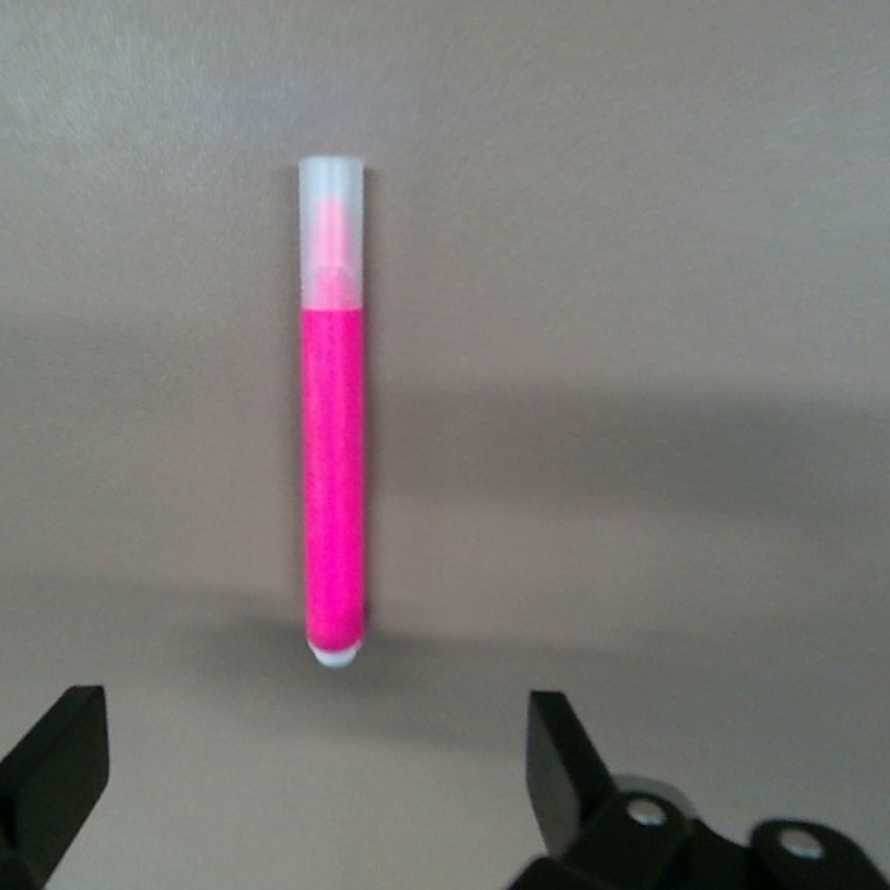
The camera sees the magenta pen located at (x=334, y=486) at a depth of 17.7 centimeters.
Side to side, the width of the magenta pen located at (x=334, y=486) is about 1.5 centimeters.
